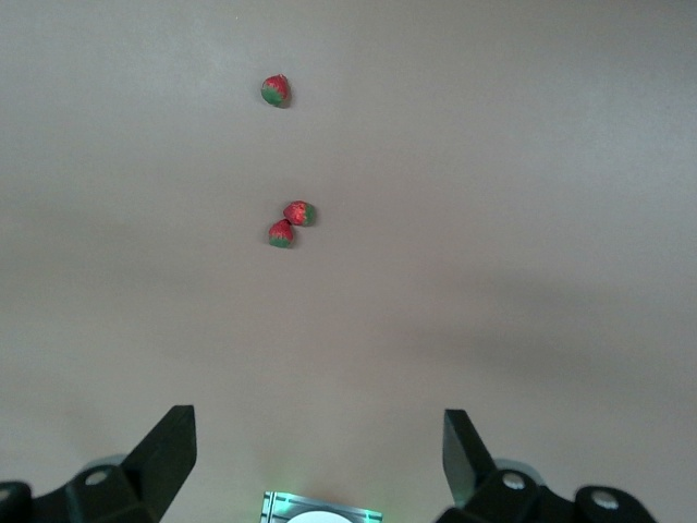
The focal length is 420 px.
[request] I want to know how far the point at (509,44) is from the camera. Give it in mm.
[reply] 496
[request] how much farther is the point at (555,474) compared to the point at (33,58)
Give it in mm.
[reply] 117
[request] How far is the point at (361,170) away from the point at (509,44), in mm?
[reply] 229
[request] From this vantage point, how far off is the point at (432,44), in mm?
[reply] 500
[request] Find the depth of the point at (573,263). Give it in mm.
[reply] 560
